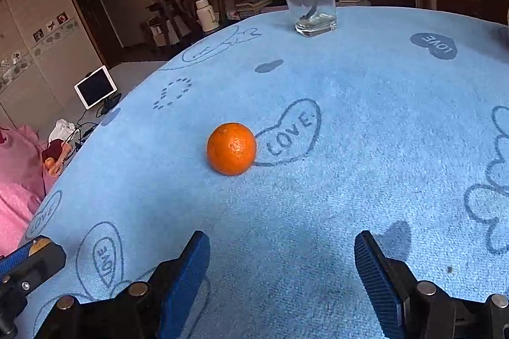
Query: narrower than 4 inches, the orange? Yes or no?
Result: yes
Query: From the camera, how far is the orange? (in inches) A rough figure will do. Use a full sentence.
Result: The orange appears at a camera distance of 7 inches.
